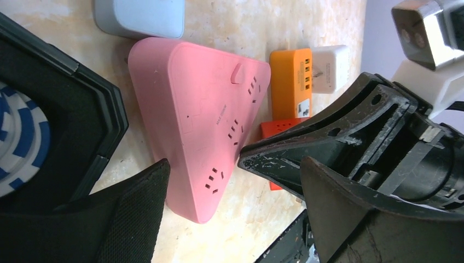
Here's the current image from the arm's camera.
* **claw tip to the pink triangular power strip distance:** 5.2 cm.
